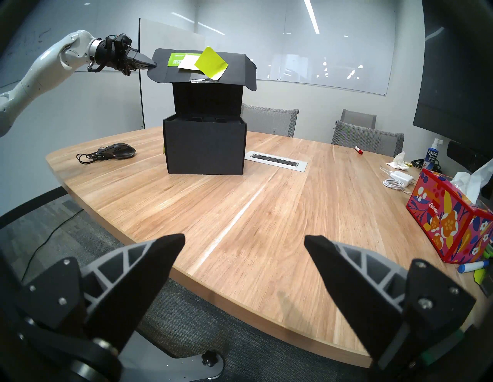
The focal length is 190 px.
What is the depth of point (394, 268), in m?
0.060
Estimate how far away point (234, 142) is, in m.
0.516
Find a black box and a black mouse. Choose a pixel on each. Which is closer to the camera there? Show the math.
Black box: pixel (204, 136), depth: about 51.4 cm
Black mouse: pixel (118, 150), depth: about 62.2 cm
Depths: 51.4 < 62.2
Answer: black box
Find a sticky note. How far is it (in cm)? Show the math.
Position in the image: (209, 63)
Edge pixels: (200, 54), (222, 73)
Span in the image = sqrt((222 - 200)^2 + (73 - 54)^2) = 29 px
Actual span: about 7.6 cm
Depth = focal length * actual span / span in the image = 190 * 7.6 / 29 = 49.8 cm
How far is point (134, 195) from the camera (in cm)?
42.0
